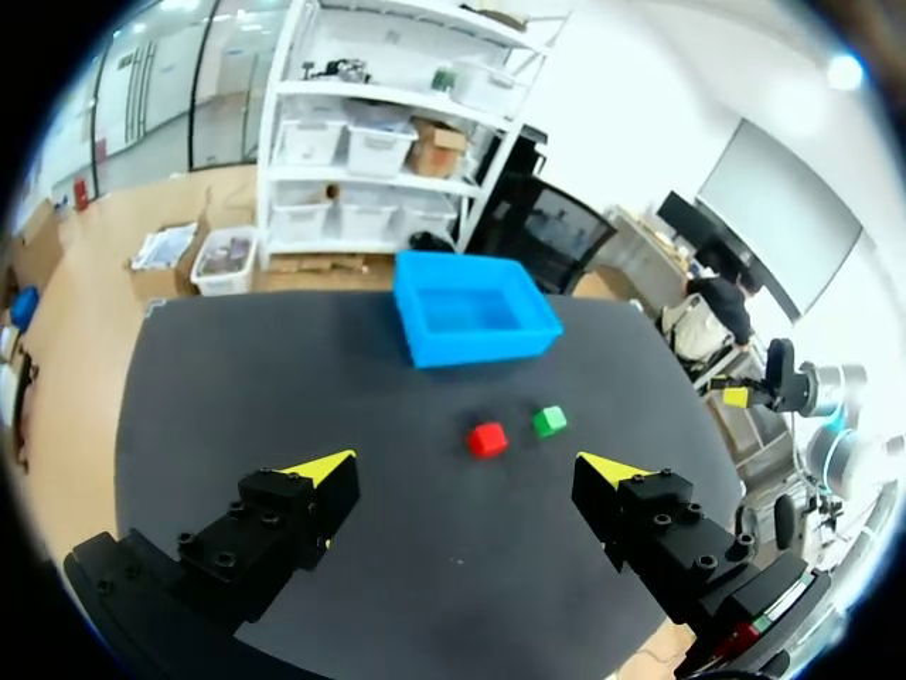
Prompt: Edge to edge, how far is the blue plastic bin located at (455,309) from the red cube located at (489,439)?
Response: ~9.6 centimetres

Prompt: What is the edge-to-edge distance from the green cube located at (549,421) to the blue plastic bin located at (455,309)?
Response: ~9.0 centimetres

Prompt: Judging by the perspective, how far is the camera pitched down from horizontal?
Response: ~45°

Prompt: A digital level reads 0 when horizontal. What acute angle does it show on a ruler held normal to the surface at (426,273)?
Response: ~4°

